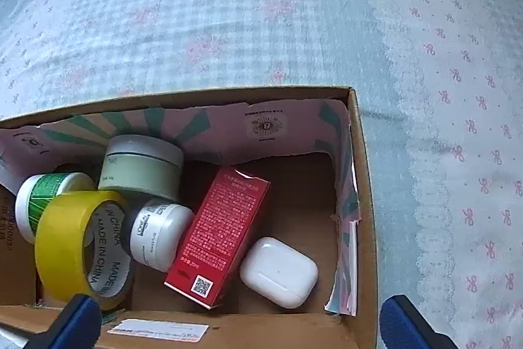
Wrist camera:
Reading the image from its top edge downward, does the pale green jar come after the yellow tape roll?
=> no
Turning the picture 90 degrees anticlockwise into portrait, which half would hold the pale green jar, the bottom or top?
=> bottom
